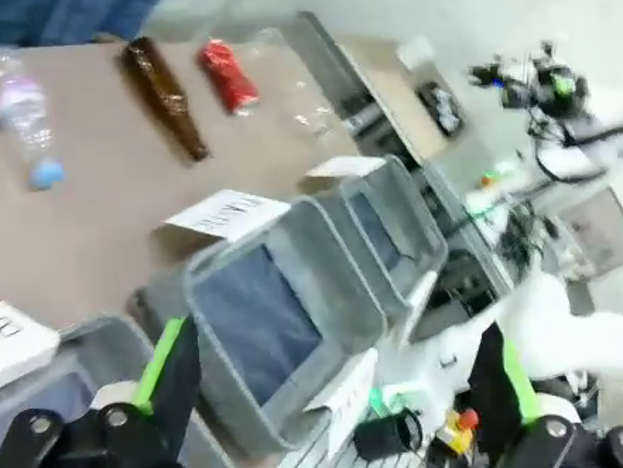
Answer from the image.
In this image, the depth of point 543,232 is roughly 2.76 m.
Taking depth into account, point 510,48 and point 536,263 are 1.55 m apart.
The camera sees point 177,365 at a depth of 0.12 m.
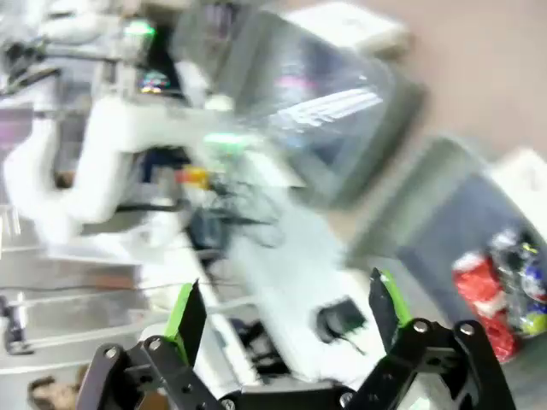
In this image, the depth of point 291,208 is roughly 0.77 m.
Taking depth into account, point 185,303 and point 302,37 are 0.50 m apart.
The camera sees point 155,116 at a depth of 0.76 m.
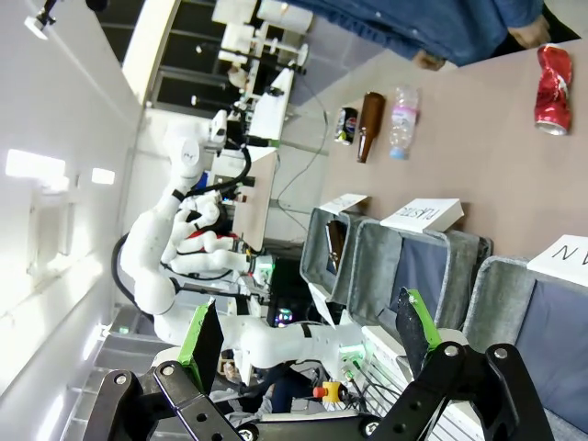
In this image, the depth of point 91,309 is roughly 3.61 m.
Taking depth into account, point 522,121 and point 109,118 are 4.38 m apart.
The camera sees point 40,217 at a depth of 2.17 m.
